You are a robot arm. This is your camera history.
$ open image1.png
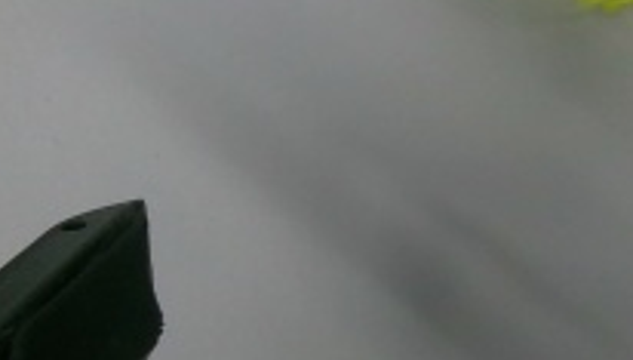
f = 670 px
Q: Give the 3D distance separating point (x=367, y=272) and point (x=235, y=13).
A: distance from point (x=367, y=272) to point (x=235, y=13) is roughly 7.2 cm
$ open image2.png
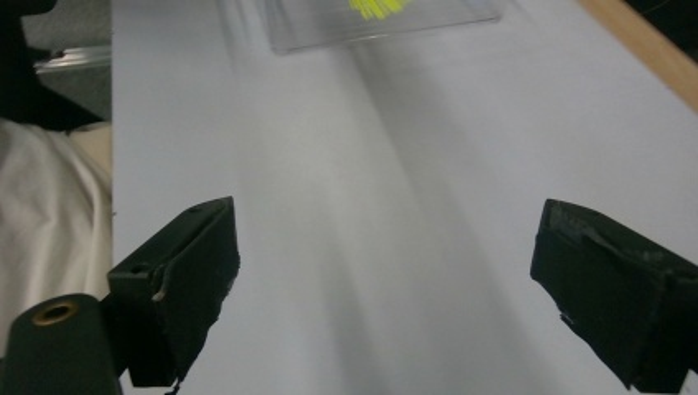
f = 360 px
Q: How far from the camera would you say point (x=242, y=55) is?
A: The z-distance from the camera to point (x=242, y=55) is 33.3 cm.
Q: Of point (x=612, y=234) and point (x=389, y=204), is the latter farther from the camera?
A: yes
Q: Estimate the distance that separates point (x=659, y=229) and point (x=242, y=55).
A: Between point (x=659, y=229) and point (x=242, y=55), the distance is 37.2 cm.
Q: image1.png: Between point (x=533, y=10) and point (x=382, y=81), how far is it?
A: A string stretched from point (x=382, y=81) to point (x=533, y=10) would measure 4.0 cm.
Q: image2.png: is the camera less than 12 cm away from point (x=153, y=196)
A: no
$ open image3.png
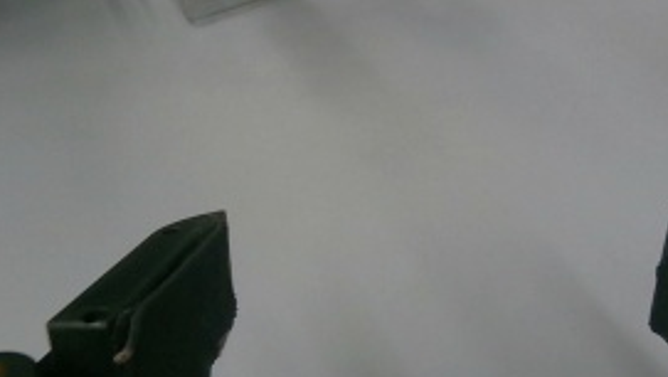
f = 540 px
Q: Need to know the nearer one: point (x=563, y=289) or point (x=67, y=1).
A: Of point (x=563, y=289) and point (x=67, y=1), nearest the camera position is point (x=563, y=289).
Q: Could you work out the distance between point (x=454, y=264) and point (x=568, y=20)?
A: The estimated distance from point (x=568, y=20) to point (x=454, y=264) is 19.0 cm.
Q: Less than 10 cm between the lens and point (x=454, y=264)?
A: no
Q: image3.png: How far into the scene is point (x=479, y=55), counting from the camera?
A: The photo places point (x=479, y=55) at a depth of 29.9 cm.
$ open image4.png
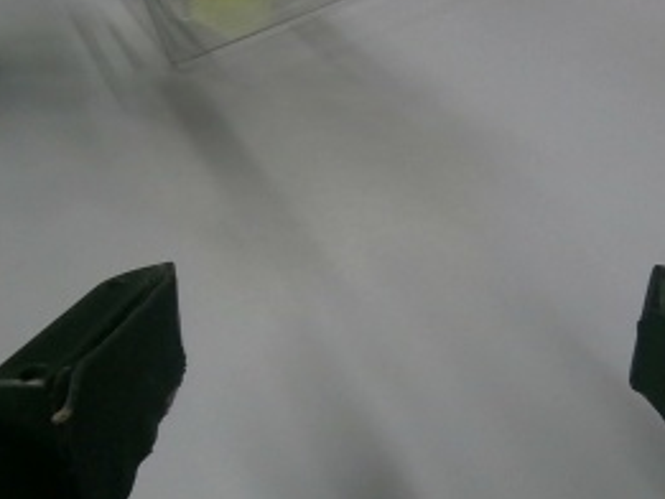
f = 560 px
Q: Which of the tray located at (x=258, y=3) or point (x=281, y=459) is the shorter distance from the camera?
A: Of the tray located at (x=258, y=3) and point (x=281, y=459), the one in front from the camera's view is point (x=281, y=459).
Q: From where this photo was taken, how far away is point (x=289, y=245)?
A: The distance from the camera to point (x=289, y=245) is 24.0 cm.
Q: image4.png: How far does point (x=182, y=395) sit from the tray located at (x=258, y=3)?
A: The tray located at (x=258, y=3) and point (x=182, y=395) sit about 29.9 cm from each other.
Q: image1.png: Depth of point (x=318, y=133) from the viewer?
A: Seen from the camera, point (x=318, y=133) lies at a depth of 16.6 cm.
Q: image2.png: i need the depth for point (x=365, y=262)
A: Point (x=365, y=262) is at a depth of 24.0 cm.
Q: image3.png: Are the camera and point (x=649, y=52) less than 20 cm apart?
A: no
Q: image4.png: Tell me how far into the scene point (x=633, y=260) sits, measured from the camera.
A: From where the picture was taken, point (x=633, y=260) is about 20.5 cm away.
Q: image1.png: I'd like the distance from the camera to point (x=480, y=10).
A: From where the picture was taken, point (x=480, y=10) is about 16.2 cm away.
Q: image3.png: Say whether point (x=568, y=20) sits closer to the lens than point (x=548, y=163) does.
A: no
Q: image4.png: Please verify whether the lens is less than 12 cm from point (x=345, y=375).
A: no
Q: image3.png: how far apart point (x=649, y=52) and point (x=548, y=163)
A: The Euclidean distance from point (x=649, y=52) to point (x=548, y=163) measures 10.8 cm.
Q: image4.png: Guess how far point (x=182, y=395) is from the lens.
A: The distance from the camera to point (x=182, y=395) comes out to 20.0 cm.
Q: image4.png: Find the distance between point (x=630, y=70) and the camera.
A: The distance from the camera to point (x=630, y=70) is 28.2 cm.
